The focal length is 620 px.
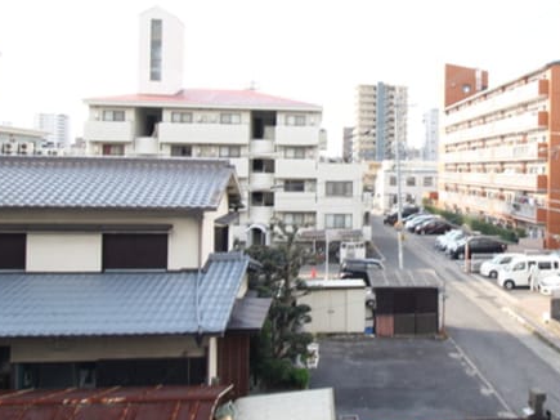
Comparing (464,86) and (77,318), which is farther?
(464,86)

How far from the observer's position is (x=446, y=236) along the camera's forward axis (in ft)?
148

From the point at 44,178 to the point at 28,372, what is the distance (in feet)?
16.2

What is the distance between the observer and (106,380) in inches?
521

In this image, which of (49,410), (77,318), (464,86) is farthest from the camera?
(464,86)

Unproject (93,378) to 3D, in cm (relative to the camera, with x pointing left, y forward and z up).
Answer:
(363, 1341, -334)

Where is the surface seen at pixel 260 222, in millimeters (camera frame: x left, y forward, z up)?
(1101, 41152, -758)

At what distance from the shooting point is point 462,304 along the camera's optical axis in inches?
1114

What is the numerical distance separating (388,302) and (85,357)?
42.2 ft

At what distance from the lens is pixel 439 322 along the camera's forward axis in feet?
77.9

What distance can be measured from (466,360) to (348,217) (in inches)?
864

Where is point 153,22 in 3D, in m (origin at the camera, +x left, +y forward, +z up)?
(8.31, 43.30, 12.69)

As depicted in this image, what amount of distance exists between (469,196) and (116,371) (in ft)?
173

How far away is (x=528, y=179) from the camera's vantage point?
148 feet

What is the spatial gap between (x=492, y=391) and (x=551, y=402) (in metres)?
1.71

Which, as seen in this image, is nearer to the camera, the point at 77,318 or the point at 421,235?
the point at 77,318

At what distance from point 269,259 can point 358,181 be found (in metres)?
23.5

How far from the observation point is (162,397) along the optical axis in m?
10.9

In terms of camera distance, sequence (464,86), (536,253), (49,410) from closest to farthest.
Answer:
(49,410) < (536,253) < (464,86)

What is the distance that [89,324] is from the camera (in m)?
12.8

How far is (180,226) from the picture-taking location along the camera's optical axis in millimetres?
14846

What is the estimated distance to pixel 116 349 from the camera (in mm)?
13226

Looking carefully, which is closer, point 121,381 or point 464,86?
point 121,381
